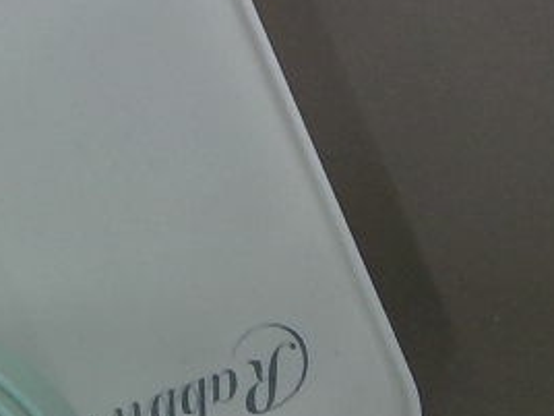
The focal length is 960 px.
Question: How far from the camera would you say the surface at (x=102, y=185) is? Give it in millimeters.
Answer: 322 mm

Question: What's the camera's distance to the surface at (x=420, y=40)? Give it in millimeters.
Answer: 305 mm

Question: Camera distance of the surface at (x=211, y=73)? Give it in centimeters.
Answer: 31.2 cm

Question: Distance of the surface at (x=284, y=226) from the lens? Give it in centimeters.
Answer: 31.9 cm

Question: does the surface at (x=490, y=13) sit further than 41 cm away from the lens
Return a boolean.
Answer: False

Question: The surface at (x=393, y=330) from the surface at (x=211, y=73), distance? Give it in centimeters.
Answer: 10.2 cm

